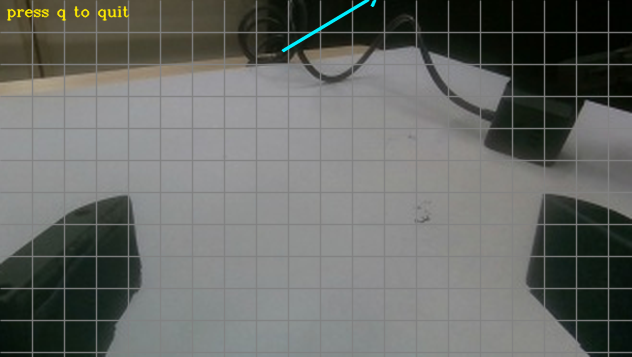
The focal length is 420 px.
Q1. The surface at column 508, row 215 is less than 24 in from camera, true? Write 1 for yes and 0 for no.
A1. 1

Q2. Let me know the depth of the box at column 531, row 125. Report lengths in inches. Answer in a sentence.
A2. The range from the camera to the box at column 531, row 125 is 14.0 in.

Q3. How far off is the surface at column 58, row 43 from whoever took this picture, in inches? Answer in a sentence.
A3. In camera coordinates, the surface at column 58, row 43 has a depth of 50.6 in.

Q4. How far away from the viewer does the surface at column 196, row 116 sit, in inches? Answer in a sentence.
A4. Looking through the camera, the surface at column 196, row 116 is about 13.9 in away.

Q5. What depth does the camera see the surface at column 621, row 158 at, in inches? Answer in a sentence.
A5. The depth at the surface at column 621, row 158 is 16.5 in.

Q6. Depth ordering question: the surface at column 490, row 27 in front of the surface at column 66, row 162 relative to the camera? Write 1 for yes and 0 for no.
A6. 0

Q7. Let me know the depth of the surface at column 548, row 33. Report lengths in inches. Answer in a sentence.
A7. The range from the camera to the surface at column 548, row 33 is 31.5 in.

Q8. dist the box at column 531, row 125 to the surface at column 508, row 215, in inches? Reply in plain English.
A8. Straight-line distance, the box at column 531, row 125 to the surface at column 508, row 215: 4.1 in.

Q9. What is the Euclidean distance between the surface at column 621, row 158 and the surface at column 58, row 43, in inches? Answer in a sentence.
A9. The estimated distance from the surface at column 58, row 43 to the surface at column 621, row 158 is 58.0 in.

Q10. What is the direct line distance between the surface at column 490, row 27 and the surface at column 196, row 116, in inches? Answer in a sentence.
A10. In the real scene, the surface at column 490, row 27 and the surface at column 196, row 116 are separated by 29.6 in, point to point.

